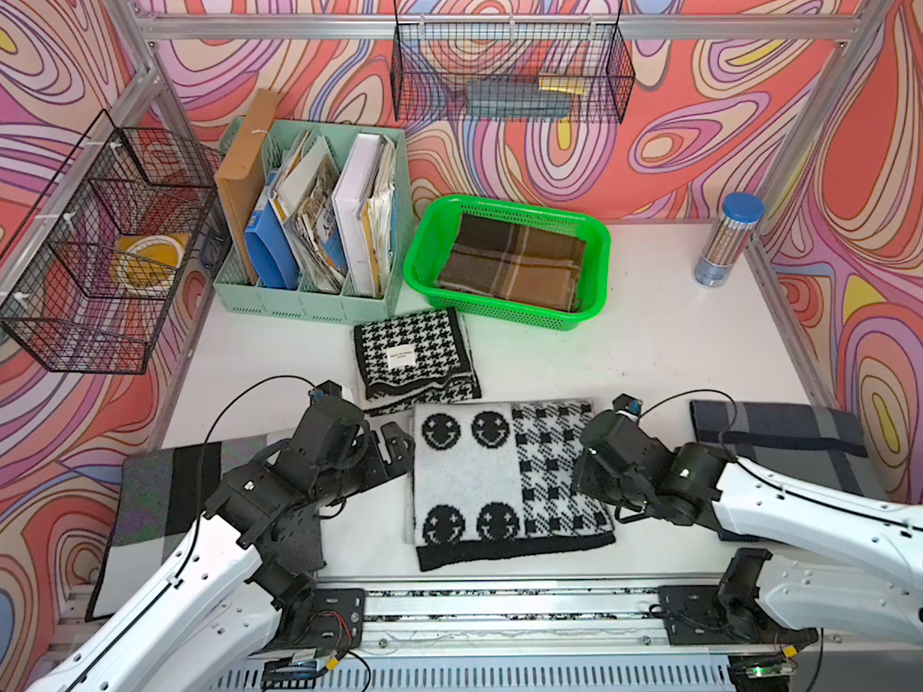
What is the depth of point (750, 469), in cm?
56.2
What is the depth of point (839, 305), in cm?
98.7
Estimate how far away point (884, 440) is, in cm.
89.1
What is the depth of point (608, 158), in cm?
114.6
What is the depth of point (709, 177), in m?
1.183
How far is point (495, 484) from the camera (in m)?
0.823
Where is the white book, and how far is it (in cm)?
(364, 192), 90.6 cm
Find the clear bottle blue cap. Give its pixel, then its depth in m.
(742, 211), 0.981 m
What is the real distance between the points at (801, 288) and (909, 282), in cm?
27.5
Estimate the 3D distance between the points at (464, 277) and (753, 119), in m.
0.644
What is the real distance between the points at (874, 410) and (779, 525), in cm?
54.1
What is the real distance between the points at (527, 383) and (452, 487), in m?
0.237
